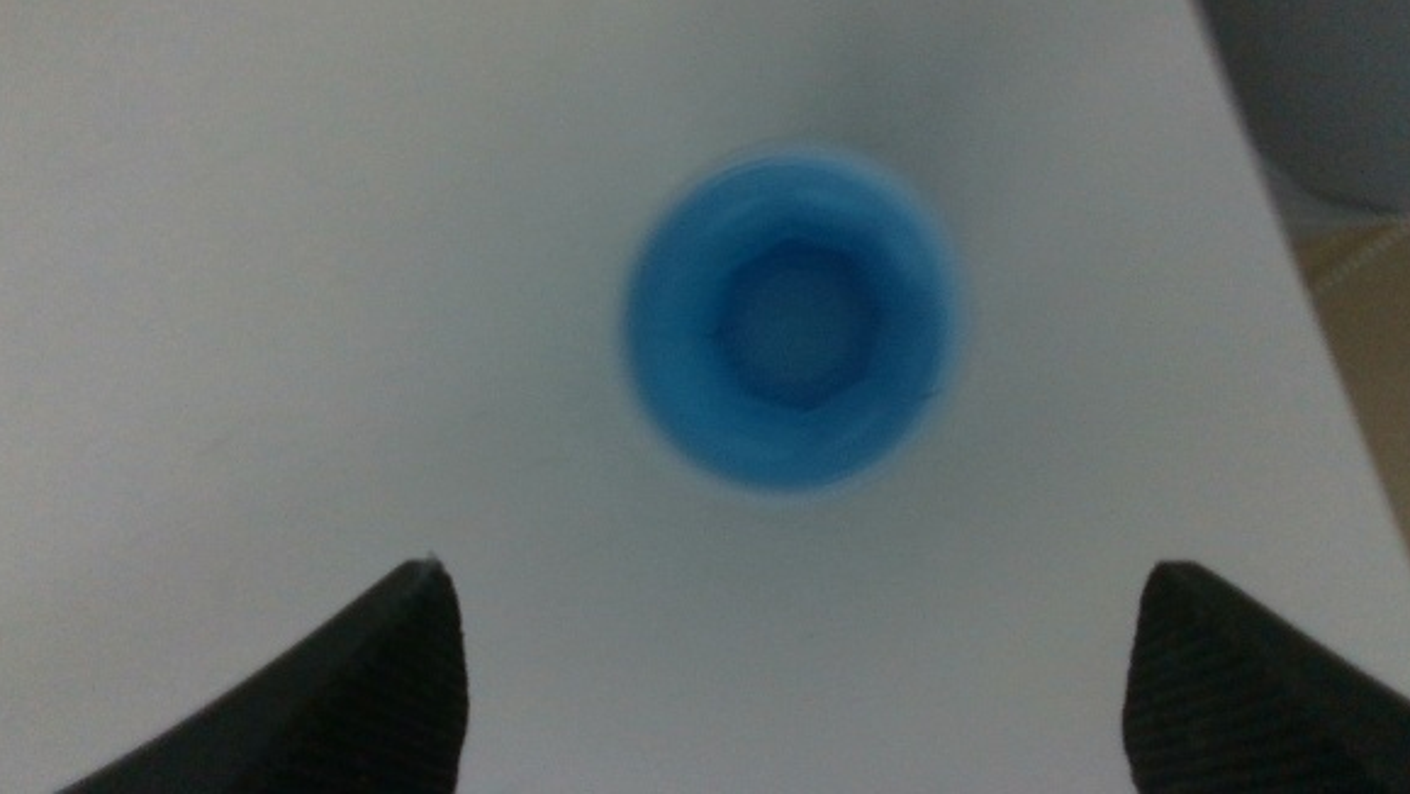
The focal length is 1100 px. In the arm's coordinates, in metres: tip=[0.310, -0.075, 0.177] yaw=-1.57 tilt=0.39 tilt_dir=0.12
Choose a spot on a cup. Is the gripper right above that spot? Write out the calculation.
Cup: at (790, 322)
Going straight down, the gripper lands at: (791, 502)
Error right in the picture ≈ 0.000 m
Error up in the picture ≈ 0.050 m
Picture right, in the arm's axes = (cos(yaw), sin(yaw)) = (cos(-1.57), sin(-1.57)) = (0.001, -1.000)
Picture up, in the arm's axes = (-sin(yaw), cos(yaw)) = (1.000, 0.001)
Move = error right · picture right + error up · picture up = 0.000 · (0.001, -1.000) + 0.050 · (1.000, 0.001) = (0.050, 0.000) m
Target = tip + move = (0.310, -0.075) + (0.050, 0.000) = (0.360, -0.075) m
Length of the move = √(0.050² + 0.000²) = 0.050 m
Lined up (within 0.02 m)? 0.050 ≥ 0.02, so no
